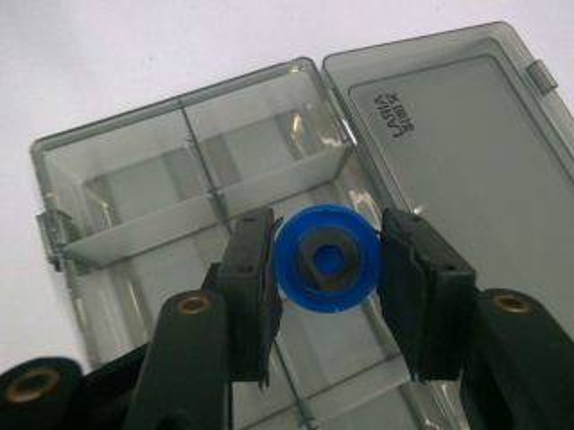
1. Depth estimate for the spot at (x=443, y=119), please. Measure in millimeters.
216 millimeters.
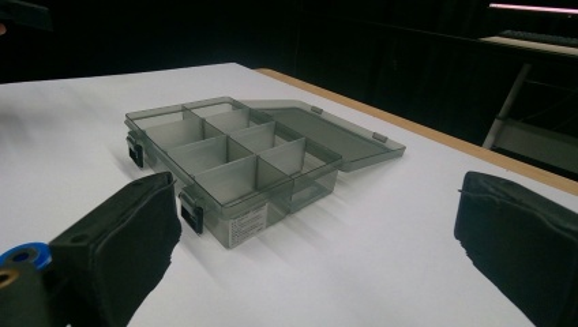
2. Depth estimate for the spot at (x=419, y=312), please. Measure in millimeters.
194 millimeters.
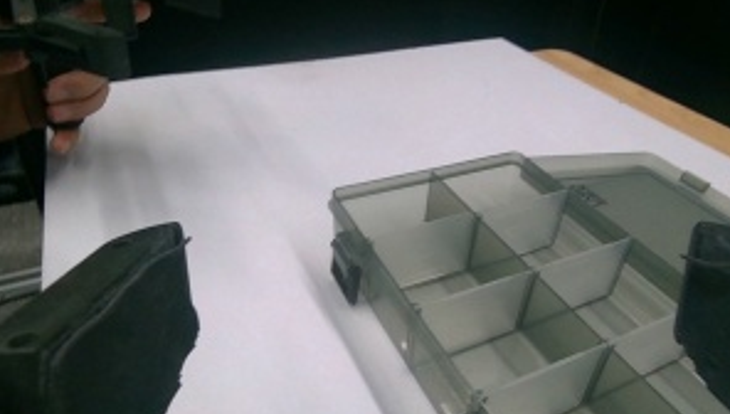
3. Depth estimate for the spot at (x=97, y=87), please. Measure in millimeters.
358 millimeters.
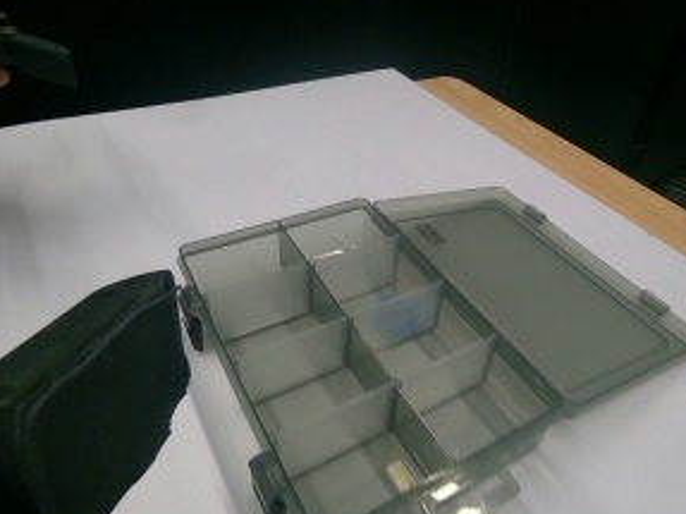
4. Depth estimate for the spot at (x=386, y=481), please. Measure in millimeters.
251 millimeters.
